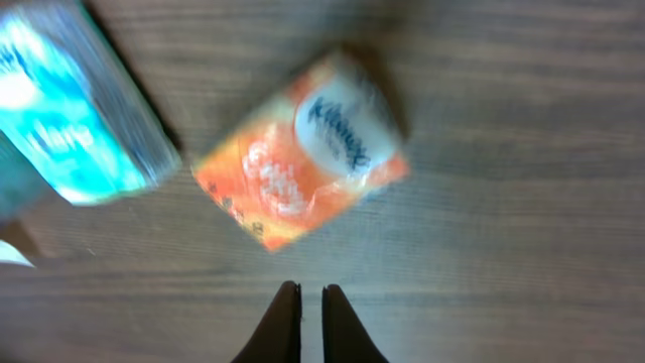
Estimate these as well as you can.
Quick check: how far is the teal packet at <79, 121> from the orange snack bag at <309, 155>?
Best guess: 3.4in.
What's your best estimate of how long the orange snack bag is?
It measures roughly 2.9in.
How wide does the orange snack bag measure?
Best guess: 2.0in.
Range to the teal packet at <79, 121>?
Approximately 4.8in.
